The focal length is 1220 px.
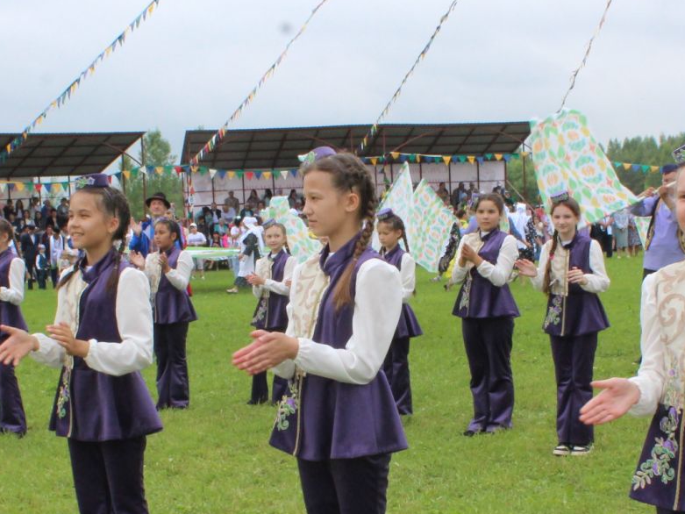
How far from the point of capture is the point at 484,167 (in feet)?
126

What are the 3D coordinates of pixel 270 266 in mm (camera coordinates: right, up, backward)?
(-704, -98, -12071)

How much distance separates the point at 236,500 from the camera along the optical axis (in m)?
7.75

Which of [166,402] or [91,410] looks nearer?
[91,410]

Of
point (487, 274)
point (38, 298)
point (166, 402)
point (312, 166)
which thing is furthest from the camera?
point (38, 298)

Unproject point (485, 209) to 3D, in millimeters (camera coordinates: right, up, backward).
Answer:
(1103, 363, -9460)

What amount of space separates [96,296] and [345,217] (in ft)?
4.17

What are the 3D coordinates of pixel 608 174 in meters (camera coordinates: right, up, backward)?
(2.12, 0.65, -9.77)

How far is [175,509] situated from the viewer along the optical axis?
758 centimetres

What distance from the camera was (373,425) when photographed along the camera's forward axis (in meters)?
4.21

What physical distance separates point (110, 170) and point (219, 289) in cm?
1157

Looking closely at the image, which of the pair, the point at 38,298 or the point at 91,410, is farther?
the point at 38,298

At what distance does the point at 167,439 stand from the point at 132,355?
522cm

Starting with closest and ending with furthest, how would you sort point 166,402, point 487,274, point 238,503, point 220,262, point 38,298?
point 238,503, point 487,274, point 166,402, point 38,298, point 220,262

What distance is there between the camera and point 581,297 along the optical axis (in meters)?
8.83

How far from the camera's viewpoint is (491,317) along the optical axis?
9.69 meters

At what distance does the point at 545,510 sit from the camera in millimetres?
7092

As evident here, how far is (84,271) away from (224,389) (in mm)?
7710

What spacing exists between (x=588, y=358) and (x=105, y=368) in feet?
16.0

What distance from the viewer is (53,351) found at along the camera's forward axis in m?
5.14

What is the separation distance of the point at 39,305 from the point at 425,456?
15507 millimetres

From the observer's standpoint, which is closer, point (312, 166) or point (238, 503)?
point (312, 166)

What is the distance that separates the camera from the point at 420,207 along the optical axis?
14.4 m
